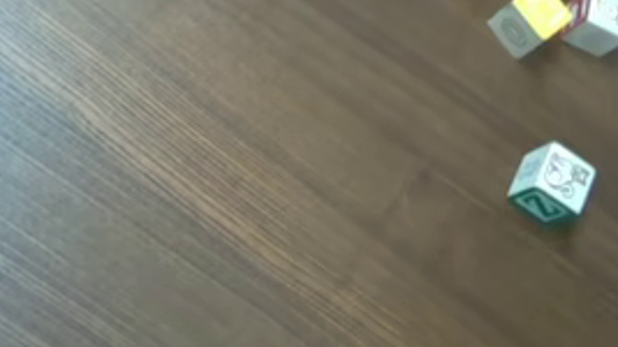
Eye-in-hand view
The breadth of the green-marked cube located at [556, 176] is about 1.5 inches.
